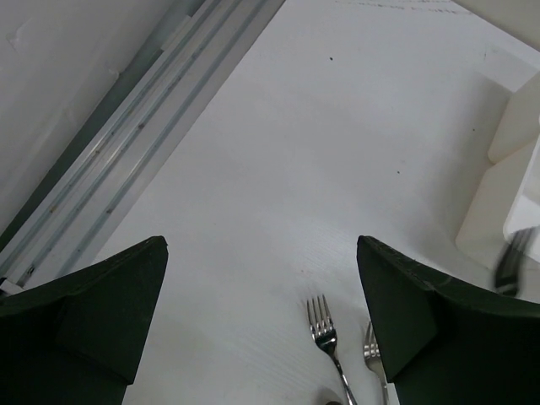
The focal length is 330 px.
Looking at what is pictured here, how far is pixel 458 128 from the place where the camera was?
451 mm

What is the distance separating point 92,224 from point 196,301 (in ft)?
0.486

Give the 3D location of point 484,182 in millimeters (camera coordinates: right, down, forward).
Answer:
(269, -31, 414)

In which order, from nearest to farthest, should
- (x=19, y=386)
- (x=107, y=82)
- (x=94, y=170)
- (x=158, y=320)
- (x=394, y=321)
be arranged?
(x=19, y=386)
(x=394, y=321)
(x=158, y=320)
(x=94, y=170)
(x=107, y=82)

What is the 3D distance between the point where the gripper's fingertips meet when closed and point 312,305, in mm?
237

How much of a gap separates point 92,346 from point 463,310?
0.090 m

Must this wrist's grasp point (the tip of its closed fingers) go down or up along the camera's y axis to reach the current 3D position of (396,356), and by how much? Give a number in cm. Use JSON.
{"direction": "down", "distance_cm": 3.0}

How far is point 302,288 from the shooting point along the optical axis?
1.201 feet

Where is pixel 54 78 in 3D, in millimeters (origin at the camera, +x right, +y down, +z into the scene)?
(-235, -138, 352)

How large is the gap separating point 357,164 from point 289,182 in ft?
0.300

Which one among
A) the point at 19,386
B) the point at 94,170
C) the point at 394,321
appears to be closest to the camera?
the point at 19,386

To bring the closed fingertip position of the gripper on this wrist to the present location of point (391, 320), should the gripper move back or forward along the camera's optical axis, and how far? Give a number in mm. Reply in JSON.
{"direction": "back", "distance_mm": 45}

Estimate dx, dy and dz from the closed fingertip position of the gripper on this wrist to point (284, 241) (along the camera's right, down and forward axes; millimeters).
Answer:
(20, 23, 227)

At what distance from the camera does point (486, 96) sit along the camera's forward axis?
0.472 metres

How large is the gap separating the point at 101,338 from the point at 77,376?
0.040ft

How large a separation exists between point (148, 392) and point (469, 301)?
338 mm

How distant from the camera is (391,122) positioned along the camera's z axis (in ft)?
1.437

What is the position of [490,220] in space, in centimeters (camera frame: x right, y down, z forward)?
(23.1, 1.4, 34.6)

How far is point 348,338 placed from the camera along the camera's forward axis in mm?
360

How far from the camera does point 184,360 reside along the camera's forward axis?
1.087 ft

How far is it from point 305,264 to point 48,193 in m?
0.318

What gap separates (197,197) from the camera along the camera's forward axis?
0.375 metres

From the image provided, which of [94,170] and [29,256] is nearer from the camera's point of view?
[29,256]

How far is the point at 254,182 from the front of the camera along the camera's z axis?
390mm

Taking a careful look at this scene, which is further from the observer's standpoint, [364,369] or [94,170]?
[94,170]

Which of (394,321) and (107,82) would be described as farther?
(107,82)

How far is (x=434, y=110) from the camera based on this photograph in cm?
45.3
